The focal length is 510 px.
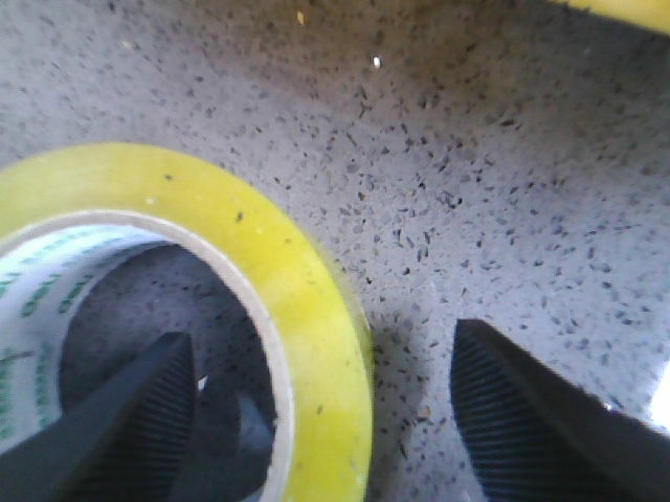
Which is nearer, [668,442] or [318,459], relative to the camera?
[668,442]

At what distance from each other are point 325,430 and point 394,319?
53 mm

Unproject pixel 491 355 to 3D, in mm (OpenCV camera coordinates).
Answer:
(29, 24, 97)

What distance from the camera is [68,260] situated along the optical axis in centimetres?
13.4

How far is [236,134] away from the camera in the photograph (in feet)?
0.54

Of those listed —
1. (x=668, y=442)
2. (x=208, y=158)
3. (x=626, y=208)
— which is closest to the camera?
(x=668, y=442)

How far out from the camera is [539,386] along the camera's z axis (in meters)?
0.08

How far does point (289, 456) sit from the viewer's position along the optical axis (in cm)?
9.8

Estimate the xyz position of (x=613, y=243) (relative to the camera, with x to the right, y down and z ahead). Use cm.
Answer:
(7.6, 0.4, 14.2)

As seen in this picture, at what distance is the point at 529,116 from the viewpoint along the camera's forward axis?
0.15 meters

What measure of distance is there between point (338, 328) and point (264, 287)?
18 mm

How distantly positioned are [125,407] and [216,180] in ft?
0.16

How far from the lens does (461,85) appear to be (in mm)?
154

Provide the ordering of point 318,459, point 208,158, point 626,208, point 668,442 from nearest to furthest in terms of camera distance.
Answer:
1. point 668,442
2. point 318,459
3. point 626,208
4. point 208,158

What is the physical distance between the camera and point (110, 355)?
159mm

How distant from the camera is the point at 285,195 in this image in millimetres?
159

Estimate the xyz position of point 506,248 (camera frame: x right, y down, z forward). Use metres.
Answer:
(0.049, 0.006, 0.147)

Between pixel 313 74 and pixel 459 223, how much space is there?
65 mm

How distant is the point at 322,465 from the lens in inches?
3.95

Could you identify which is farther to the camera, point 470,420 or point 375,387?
point 375,387

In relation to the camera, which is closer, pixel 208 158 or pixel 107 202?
pixel 107 202

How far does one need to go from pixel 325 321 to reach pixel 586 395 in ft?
0.16

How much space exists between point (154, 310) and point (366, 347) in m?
0.07
